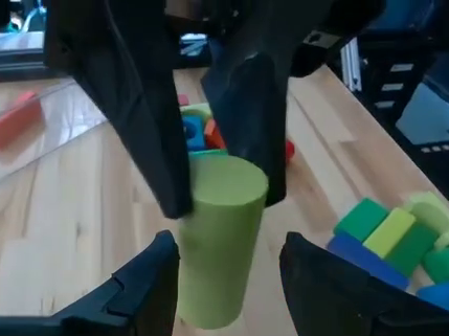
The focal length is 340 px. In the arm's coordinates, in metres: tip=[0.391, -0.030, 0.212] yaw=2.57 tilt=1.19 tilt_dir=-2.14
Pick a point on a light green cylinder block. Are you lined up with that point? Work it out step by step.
Light green cylinder block: pixel (220, 241)
Where the gripper would land if it went straight down: (228, 250)
Offset right in the picture ≈ -0.003 m
Offset up in the picture ≈ -0.002 m
Picture right, in the arm's axes = (cos(yaw), sin(yaw)) = (cos(2.57), sin(2.57)) = (-0.841, 0.541)
Picture up, in the arm's axes = (-sin(yaw), cos(yaw)) = (-0.541, -0.841)
Move = offset right * picture right + offset up * picture up = -0.003 * (-0.841, 0.541) + (-0.002) * (-0.541, -0.841) = (0.004, 0.000) m
Target = tip + move = (0.391, -0.030) + (0.004, 0.000) = (0.395, -0.030) m
Distance to move = sqrt(0.004^2 + 0.000^2) = 0.004 m
Lined up (within 0.02 m)? 0.004 < 0.02, so yes
